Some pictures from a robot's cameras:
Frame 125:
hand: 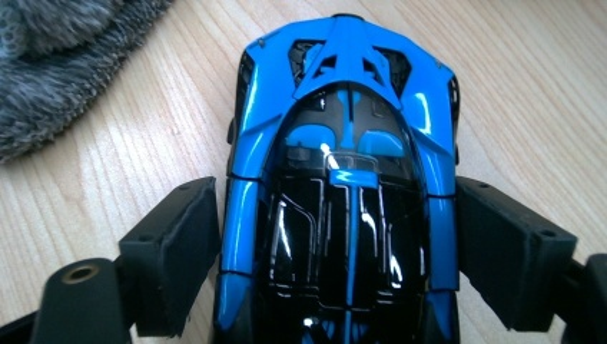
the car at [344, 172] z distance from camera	7.6 cm
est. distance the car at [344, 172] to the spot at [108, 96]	9.3 cm
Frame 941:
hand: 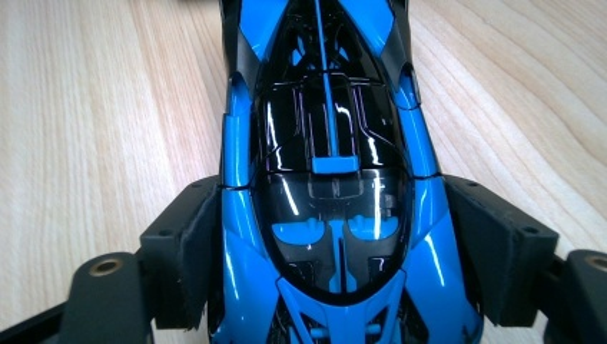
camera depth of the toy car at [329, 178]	7.8 cm
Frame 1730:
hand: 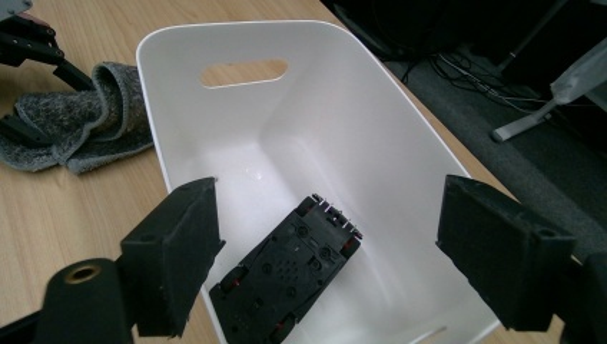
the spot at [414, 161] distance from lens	26.0 cm
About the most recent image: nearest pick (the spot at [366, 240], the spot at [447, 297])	the spot at [447, 297]
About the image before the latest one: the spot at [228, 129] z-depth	8.5 cm
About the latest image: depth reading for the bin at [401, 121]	25.7 cm
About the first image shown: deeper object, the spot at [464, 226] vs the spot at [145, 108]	the spot at [145, 108]
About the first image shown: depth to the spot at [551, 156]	11.7 cm
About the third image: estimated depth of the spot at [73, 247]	26.4 cm
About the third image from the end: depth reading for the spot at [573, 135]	11.9 cm
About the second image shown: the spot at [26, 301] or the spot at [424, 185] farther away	the spot at [26, 301]
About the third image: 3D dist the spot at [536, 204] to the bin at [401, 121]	157.2 cm
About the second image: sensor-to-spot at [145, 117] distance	13.0 cm
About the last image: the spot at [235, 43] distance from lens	25.0 cm
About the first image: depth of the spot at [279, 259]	7.4 cm
